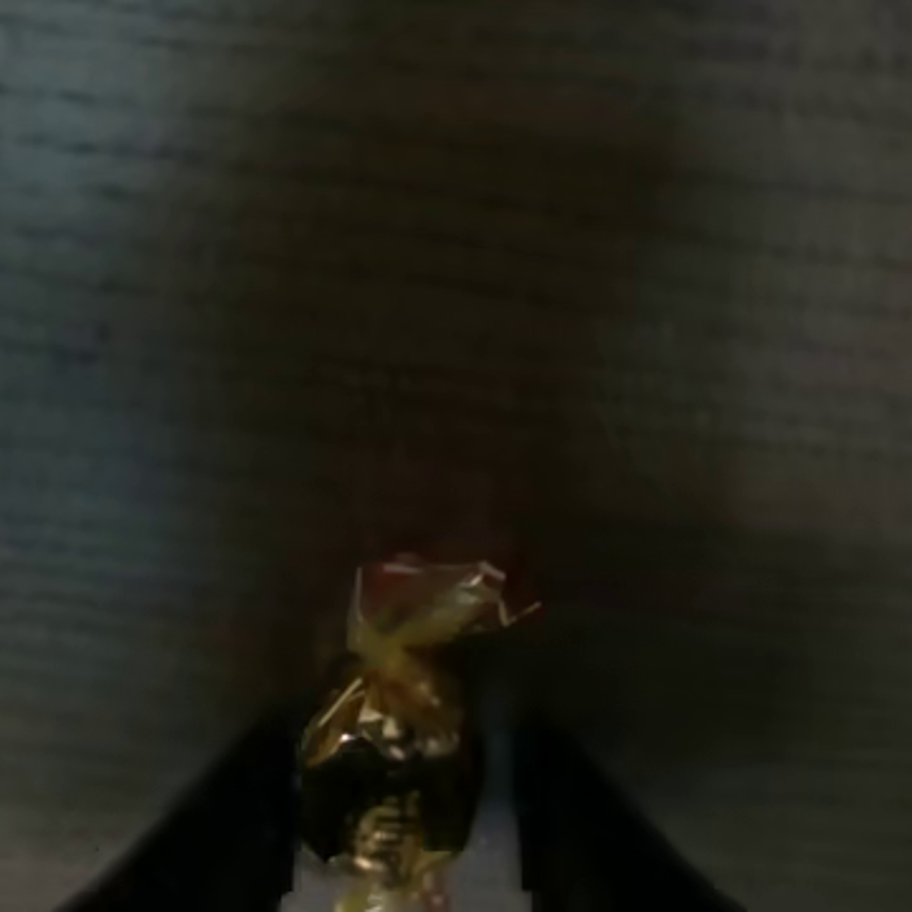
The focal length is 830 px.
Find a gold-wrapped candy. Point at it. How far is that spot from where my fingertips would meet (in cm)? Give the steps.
Where the fingertips would meet: pixel (421, 718), depth ≈ 9.9 cm
Gold-wrapped candy: pixel (391, 758), depth ≈ 8.0 cm
Ahead = object depth − fingertip depth = 8.0 − 9.9 = -1.9 cm
Right of the fingertips ≈ -0.3 cm
Down from the fingertips ≈ -0.2 cm
Distance = √(ahead² + right² + down²) = √((-1.9)² + (-0.3)² + (-0.2)²) = 1.9 cm
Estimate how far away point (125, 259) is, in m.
0.074
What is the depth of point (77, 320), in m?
0.076
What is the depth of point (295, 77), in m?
0.068
